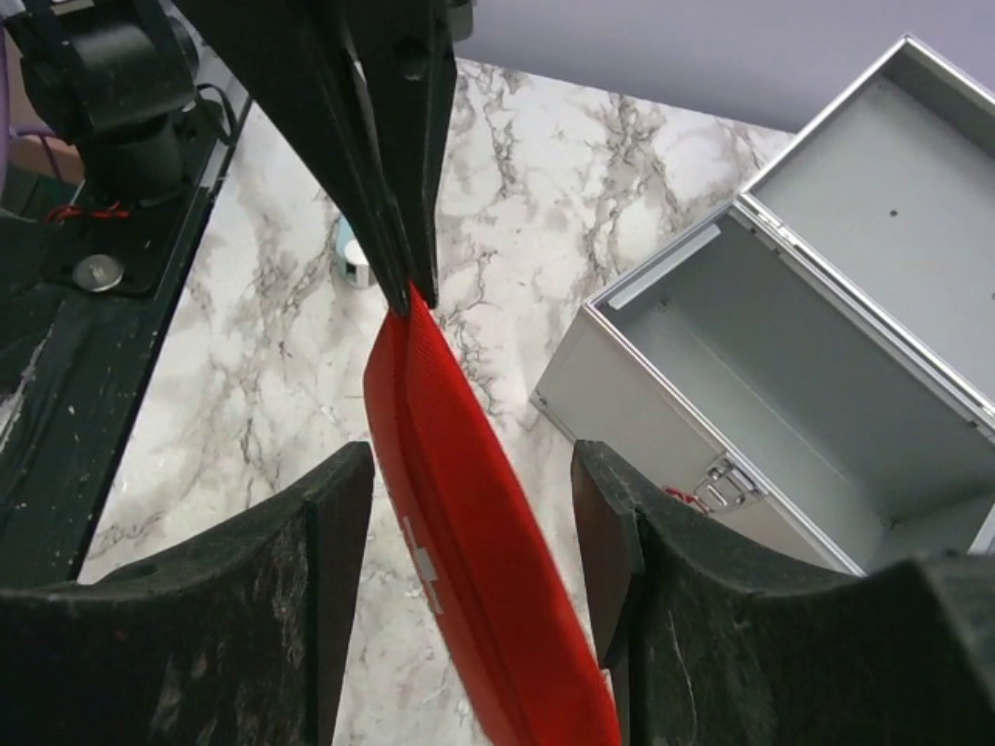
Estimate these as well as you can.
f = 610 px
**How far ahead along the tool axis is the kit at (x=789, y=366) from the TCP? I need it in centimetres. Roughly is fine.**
20 cm

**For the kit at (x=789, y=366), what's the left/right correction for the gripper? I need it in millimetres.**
221 mm right

